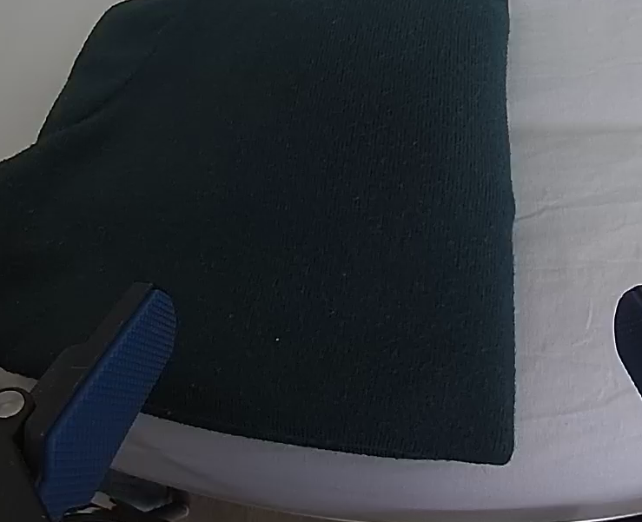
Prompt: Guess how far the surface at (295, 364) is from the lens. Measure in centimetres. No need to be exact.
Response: Looks like 18 centimetres.

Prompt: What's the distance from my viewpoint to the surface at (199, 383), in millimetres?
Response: It's about 179 millimetres away.

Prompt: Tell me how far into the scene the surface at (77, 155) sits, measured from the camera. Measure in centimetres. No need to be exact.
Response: Looks like 23 centimetres.

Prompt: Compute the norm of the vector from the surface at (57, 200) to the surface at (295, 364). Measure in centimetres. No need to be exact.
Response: Roughly 13 centimetres in a straight line.

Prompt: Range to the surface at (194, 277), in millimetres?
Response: Looks like 193 millimetres.

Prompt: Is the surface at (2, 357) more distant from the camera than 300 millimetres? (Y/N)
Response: N

